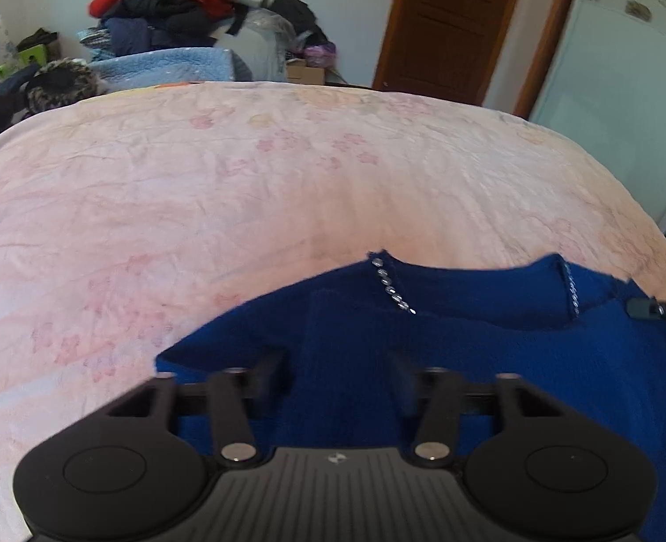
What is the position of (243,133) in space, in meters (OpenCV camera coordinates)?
(-0.095, -0.146, 0.319)

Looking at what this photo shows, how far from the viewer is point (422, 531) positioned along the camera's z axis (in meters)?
0.04

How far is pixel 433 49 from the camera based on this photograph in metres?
1.87

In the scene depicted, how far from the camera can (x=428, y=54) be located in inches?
75.16

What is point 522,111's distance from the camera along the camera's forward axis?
1159 millimetres

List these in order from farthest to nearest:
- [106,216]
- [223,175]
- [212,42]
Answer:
[212,42] > [223,175] > [106,216]

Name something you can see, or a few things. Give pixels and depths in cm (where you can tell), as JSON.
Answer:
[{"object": "pink bed sheet", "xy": [252, 194], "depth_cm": 25.3}, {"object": "brown door", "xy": [441, 39], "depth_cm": 181.8}, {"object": "small dark blue knitted sweater", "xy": [472, 348]}, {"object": "blue blanket", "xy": [164, 66], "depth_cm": 54.2}]

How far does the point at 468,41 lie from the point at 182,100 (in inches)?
93.33

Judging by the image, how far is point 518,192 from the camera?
13.62 inches

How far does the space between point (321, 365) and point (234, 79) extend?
0.67 m

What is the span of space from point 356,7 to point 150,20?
1.32m

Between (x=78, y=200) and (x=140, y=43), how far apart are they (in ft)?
4.22

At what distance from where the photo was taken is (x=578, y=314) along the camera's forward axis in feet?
0.72

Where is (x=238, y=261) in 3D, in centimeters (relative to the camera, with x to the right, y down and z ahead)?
(-6.0, -0.6, 20.6)

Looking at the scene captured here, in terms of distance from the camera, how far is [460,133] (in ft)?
1.40

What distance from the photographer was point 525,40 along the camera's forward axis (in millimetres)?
1636

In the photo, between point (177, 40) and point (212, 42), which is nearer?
point (177, 40)

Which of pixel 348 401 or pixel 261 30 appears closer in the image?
pixel 348 401
